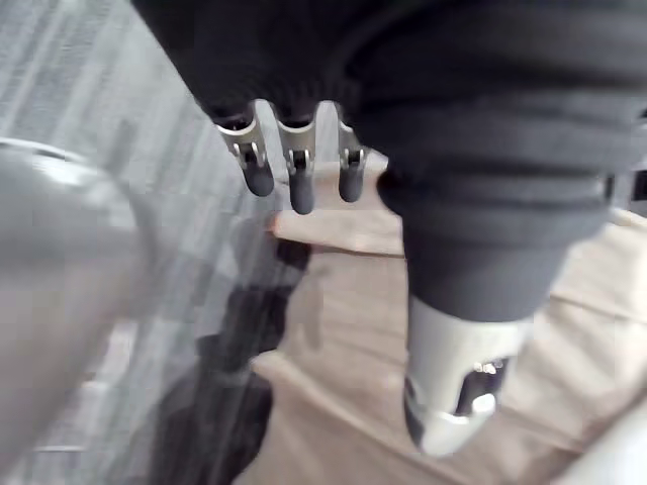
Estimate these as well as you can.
pixel (589, 63) depth estimate	38 millimeters
camera range to pixel (220, 46)	67 millimeters
pixel (424, 383) z distance from camera	72 millimeters
line length pixel (255, 70) to pixel (424, 383)	83 millimeters
Euclidean pixel (385, 157)–pixel (532, 274)	34 millimeters
pixel (410, 262) depth value	65 millimeters
